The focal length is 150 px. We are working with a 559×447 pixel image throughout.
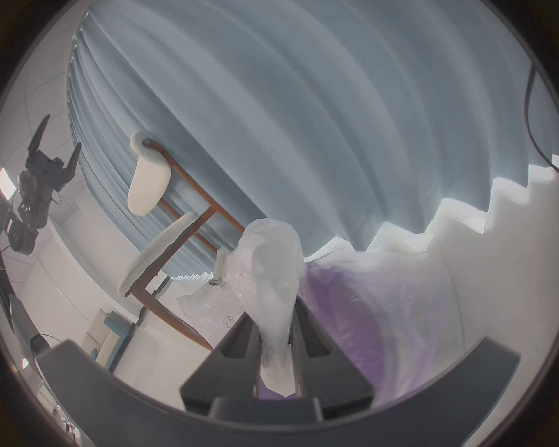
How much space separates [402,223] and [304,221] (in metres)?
0.29

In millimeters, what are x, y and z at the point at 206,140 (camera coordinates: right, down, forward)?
(-195, -226, 358)

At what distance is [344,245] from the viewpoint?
50.8 centimetres

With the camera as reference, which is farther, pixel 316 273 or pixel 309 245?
pixel 309 245

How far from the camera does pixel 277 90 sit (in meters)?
0.24

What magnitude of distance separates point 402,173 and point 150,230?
60.33 inches

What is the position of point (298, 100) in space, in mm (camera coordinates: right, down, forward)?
(40, -251, 256)

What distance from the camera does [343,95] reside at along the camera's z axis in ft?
0.69

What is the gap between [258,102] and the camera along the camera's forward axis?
0.23m

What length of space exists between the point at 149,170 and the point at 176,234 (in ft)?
0.84

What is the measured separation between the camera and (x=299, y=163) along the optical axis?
0.29 metres

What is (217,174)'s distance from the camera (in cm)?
48.3

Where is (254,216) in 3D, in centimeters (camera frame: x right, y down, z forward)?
(-8.8, -2.8, 56.2)

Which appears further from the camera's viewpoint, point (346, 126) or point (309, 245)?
point (309, 245)

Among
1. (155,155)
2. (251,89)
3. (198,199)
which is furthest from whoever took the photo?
(198,199)

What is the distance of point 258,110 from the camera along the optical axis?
0.24m

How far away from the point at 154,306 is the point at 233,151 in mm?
447

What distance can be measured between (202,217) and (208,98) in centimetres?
38.3

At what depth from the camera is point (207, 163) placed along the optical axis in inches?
18.26

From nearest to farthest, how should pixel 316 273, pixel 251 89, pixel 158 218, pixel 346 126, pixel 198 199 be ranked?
pixel 316 273
pixel 251 89
pixel 346 126
pixel 198 199
pixel 158 218

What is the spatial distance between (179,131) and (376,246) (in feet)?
2.42

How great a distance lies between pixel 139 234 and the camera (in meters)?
1.34

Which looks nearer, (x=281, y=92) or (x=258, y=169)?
(x=281, y=92)
